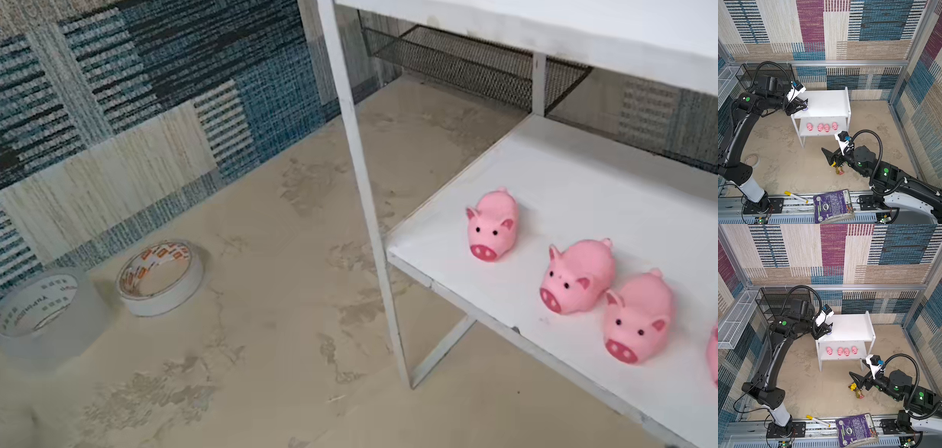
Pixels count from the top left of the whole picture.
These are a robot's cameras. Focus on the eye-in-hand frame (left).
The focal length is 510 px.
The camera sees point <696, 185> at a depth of 13.4 in.
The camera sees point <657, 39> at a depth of 5.9 in.
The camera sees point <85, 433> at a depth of 20.1 in.
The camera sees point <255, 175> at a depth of 30.2 in.
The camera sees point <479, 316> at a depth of 12.2 in.
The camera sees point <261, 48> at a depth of 31.4 in.
